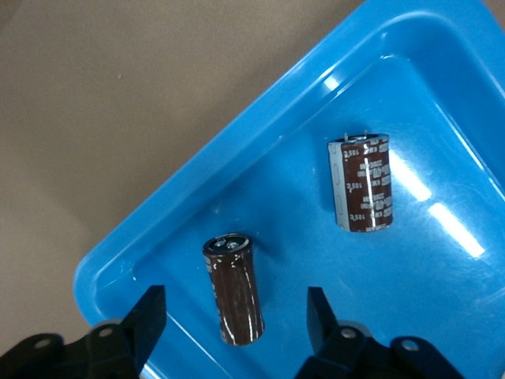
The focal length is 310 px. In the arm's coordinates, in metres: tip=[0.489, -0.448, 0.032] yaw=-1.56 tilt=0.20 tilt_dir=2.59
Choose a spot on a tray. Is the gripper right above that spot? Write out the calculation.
Tray: at (237, 169)
Where the gripper would land: (238, 296)
Error right in the picture ~ -0.001 m
Error up in the picture ~ 0.071 m
Picture right, in the arm's axes = (cos(yaw), sin(yaw)) = (cos(-1.56), sin(-1.56)) = (0.011, -1.000)
Picture up, in the arm's axes = (-sin(yaw), cos(yaw)) = (1.000, 0.011)
Move = error right * picture right + error up * picture up = -0.001 * (0.011, -1.000) + 0.071 * (1.000, 0.011) = (0.071, 0.002) m
Goal = tip + move = (0.489, -0.448) + (0.071, 0.002) = (0.560, -0.446) m
Distance to move = sqrt(0.071**2 + 0.002**2) = 0.071 m
Lined up (within 0.02 m)? 0.071 >= 0.02, so no
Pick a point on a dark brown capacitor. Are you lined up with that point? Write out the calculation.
Dark brown capacitor: at (234, 290)
Where the gripper would land: (238, 296)
Error right in the picture ~ -0.003 m
Error up in the picture ~ 0.005 m
Picture right, in the arm's axes = (cos(yaw), sin(yaw)) = (cos(-1.56), sin(-1.56)) = (0.011, -1.000)
Picture up, in the arm's axes = (-sin(yaw), cos(yaw)) = (1.000, 0.011)
Move = error right * picture right + error up * picture up = -0.003 * (0.011, -1.000) + 0.005 * (1.000, 0.011) = (0.005, 0.003) m
Goal = tip + move = (0.489, -0.448) + (0.005, 0.003) = (0.494, -0.445) m
Distance to move = sqrt(0.005**2 + 0.003**2) = 0.006 m
Lined up (within 0.02 m)? 0.006 < 0.02, so yes
